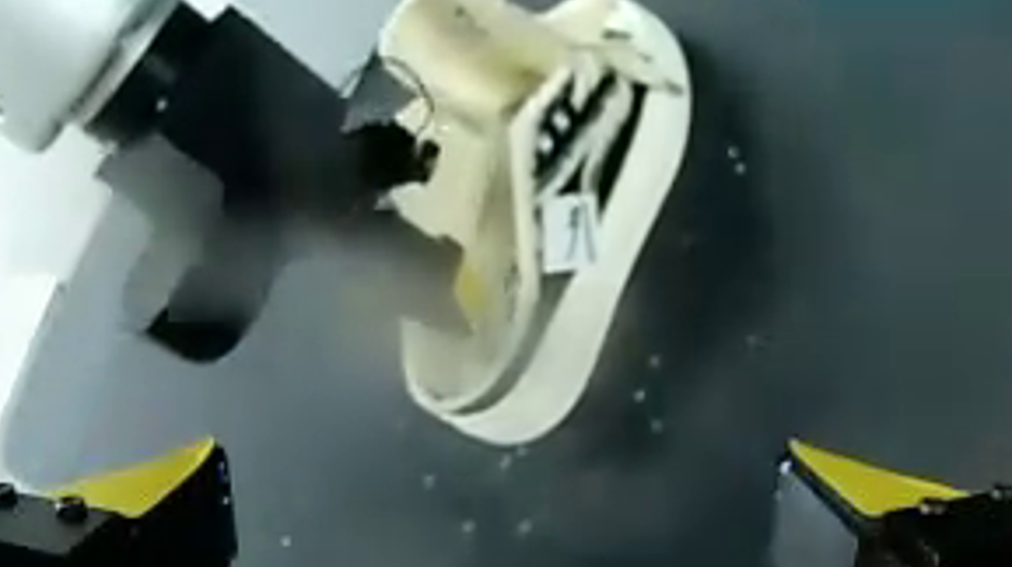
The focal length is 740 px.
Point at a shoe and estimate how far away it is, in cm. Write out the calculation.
Location: (523, 215)
Endpoints: (535, 12), (535, 439)
Apparent size = 439 − 12 = 427 px
Actual size ≈ 20.2 cm
Distance = focal length × actual size / apparent size = 740 × 20.2 / 427 = 35.0 cm
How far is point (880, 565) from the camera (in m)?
0.074
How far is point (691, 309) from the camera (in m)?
0.334
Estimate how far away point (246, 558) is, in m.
0.386
